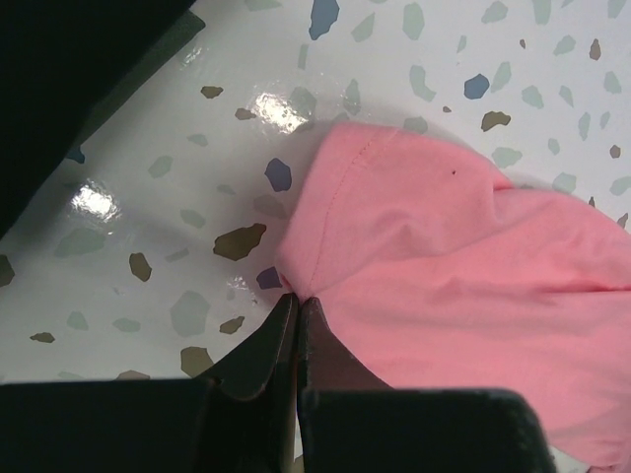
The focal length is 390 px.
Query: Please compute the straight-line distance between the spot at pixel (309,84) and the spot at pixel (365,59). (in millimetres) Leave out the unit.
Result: 30
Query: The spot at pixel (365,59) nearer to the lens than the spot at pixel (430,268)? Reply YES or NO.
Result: YES.
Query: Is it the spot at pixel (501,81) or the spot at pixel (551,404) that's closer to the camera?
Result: spot at pixel (501,81)
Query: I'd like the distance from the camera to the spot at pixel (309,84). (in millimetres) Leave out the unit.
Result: 174
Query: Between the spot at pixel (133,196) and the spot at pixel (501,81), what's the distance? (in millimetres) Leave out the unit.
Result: 193
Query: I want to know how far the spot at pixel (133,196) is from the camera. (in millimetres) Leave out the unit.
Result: 164
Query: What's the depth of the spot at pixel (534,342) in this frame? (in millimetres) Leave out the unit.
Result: 253
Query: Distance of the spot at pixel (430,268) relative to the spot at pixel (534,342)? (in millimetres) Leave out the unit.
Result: 107
